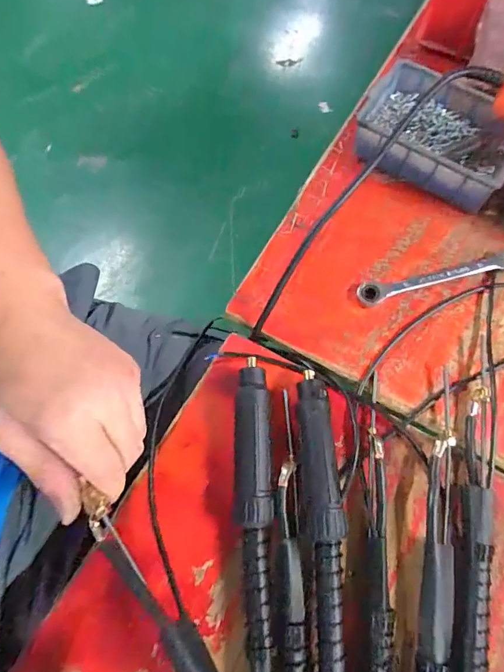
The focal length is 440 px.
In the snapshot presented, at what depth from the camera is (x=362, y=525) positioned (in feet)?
1.072

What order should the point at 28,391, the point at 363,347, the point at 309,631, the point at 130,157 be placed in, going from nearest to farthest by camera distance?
the point at 28,391, the point at 309,631, the point at 363,347, the point at 130,157

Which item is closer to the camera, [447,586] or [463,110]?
[447,586]

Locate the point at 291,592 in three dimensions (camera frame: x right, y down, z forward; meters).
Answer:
(0.028, 0.168, 0.303)

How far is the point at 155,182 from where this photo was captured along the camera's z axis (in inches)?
62.77

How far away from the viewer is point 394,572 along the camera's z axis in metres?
0.316

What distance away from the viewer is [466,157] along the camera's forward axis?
1.314 ft

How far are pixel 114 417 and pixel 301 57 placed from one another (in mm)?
1786

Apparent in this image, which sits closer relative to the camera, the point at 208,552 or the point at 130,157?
the point at 208,552

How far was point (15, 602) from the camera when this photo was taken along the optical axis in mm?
391

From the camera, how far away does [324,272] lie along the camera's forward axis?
40.3 centimetres

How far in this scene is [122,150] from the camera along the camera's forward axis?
1.618 meters

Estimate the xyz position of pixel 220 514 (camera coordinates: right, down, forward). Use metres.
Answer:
(-0.021, 0.133, 0.345)

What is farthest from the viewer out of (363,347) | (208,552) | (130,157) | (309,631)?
(130,157)

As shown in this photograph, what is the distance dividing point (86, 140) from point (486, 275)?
1.702 m

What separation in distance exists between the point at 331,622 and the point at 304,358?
0.184 metres

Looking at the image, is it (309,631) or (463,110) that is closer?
(309,631)

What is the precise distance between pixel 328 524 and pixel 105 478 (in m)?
0.151

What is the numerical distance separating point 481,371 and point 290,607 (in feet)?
0.750

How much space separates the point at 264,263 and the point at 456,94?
0.835 feet

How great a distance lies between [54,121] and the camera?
170.1cm

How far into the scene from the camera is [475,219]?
40.2 centimetres

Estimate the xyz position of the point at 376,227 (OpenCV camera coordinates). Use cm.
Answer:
(12.0, -10.5, 40.5)
